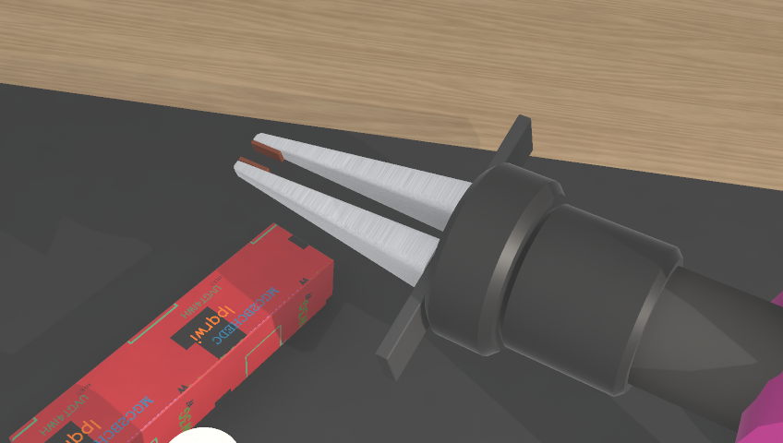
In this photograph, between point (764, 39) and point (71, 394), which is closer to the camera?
point (71, 394)

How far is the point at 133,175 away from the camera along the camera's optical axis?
0.68m

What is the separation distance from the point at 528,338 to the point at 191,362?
22.8cm

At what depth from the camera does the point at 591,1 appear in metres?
2.26

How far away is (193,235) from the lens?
0.64m

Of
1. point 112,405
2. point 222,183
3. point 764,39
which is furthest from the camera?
point 764,39

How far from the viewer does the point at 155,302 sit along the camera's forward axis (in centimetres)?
60.0

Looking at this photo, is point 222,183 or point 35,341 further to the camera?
point 222,183

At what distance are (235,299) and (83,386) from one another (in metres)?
0.10

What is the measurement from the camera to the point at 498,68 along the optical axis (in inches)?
80.75

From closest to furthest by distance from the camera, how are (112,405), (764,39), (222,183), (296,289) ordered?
(112,405) → (296,289) → (222,183) → (764,39)

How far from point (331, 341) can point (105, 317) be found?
13.7cm

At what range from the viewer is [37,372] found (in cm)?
55.8

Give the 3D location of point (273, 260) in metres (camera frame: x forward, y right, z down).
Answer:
(0.581, -0.070, 0.023)

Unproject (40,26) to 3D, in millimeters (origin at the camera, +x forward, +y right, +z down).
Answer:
(2042, -738, -410)

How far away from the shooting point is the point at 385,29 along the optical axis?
2122mm

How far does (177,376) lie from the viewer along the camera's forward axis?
51.9cm

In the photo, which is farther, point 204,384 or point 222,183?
point 222,183

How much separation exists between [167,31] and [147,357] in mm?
1642

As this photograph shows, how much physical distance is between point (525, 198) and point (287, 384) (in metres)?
0.25

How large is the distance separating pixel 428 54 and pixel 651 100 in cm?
47.3

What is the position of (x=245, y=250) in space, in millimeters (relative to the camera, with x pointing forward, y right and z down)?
(585, -88, 17)

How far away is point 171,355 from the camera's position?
528 millimetres
